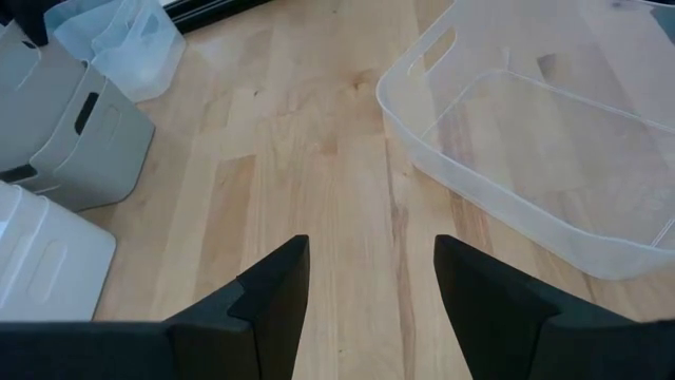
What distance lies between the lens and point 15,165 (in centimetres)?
31.6

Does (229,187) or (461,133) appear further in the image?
(229,187)

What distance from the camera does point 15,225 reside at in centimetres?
28.6

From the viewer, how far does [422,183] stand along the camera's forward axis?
28.5cm

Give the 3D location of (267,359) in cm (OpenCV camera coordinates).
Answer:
(-1.5, 3.3, 6.8)

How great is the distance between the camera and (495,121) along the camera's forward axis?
11.32 inches

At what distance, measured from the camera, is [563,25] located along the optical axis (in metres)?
0.308

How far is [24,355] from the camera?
37 mm

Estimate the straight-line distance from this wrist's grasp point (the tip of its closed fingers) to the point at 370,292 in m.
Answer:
0.159

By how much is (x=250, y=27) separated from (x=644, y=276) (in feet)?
1.695

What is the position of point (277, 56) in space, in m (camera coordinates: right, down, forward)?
(-0.081, -0.176, 0.439)

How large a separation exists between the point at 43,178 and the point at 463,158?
0.404 meters

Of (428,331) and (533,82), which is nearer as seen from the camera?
(428,331)

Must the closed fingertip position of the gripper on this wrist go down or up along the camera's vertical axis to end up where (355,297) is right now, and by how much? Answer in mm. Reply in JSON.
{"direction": "down", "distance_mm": 60}

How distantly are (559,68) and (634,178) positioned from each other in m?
0.115

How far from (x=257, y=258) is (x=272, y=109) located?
0.583ft

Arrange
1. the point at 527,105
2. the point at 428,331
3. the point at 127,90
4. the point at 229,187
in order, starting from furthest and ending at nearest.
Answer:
1. the point at 127,90
2. the point at 229,187
3. the point at 527,105
4. the point at 428,331

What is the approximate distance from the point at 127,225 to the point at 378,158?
29.8 centimetres

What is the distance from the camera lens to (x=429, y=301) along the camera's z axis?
0.241 metres

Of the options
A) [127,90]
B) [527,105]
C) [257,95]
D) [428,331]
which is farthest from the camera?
[127,90]

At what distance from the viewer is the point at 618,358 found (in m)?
0.043

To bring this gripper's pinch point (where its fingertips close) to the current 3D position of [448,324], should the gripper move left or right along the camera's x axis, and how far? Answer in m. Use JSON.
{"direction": "right", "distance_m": 0.063}

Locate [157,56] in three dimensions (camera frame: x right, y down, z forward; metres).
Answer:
(-0.259, -0.194, 0.481)

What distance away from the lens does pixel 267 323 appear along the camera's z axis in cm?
6.7

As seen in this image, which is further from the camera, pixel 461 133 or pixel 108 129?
pixel 108 129

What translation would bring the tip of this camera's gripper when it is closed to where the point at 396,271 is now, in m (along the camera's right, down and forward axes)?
(0.032, 0.040, 0.149)

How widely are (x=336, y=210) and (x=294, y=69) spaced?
0.207 m
